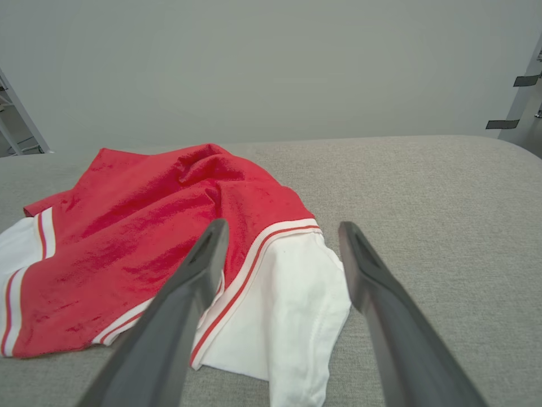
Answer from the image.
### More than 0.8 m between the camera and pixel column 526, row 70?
no

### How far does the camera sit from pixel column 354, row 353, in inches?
From where the picture was taken, pixel column 354, row 353 is about 7.3 in away.

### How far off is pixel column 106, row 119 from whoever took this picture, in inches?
Looking through the camera, pixel column 106, row 119 is about 27.7 in away.

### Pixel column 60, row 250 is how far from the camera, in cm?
The z-distance from the camera to pixel column 60, row 250 is 24.9 cm.

